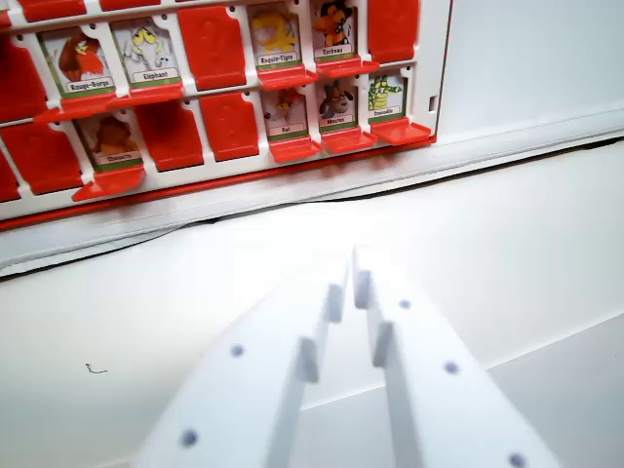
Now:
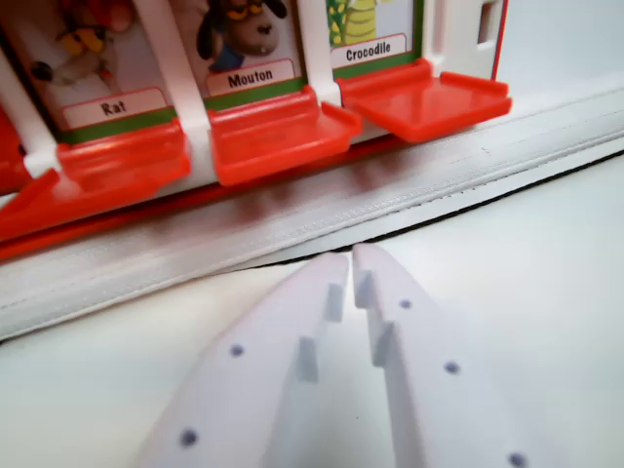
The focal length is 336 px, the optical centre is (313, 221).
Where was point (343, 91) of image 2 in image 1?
[371, 127]
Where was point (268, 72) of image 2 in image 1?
[342, 119]
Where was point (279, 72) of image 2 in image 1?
[346, 119]
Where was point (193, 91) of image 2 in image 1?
[316, 125]
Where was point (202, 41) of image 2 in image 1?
[321, 108]
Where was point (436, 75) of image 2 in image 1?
[410, 123]
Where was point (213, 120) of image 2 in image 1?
[321, 135]
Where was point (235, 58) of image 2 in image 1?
[331, 114]
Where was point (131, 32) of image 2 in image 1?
[299, 104]
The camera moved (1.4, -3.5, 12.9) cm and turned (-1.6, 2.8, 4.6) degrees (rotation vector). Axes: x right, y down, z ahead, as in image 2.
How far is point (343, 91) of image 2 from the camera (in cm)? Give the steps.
In image 1: (371, 127)
Lens distortion: small
With the camera's turn undone = (371, 127) rotated by (1.6, -2.8, -4.6) degrees = (347, 114)
Parallax in y = 114 − 91 = 23 px
Pixels from centre = 114 − 221 = -107 px
Depth = (focal length × move down − pixels from centre × move ahead) ÷ parallax = (336 × (-3.5) − (-107) × 12.9) ÷ 23 = (-1176 − (-1380.3)) ÷ 23 = 204.3 ÷ 23 = 8.9 cm
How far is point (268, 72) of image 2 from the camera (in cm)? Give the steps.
In image 1: (342, 119)
Lens distortion: small
With the camera's turn undone = (342, 119) rotated by (1.6, -2.8, -4.6) degrees = (317, 108)
Parallax in x = 317 − 268 = 49 px
Pixels from centre = 317 − 313 = 4 px
Depth = (focal length × move right − pixels from centre × move ahead) ÷ parallax = (336 × 1.4 − 4 × 12.9) ÷ 49 = (470.4 − 51.6) ÷ 49 = 418.8 ÷ 49 = 8.5 cm
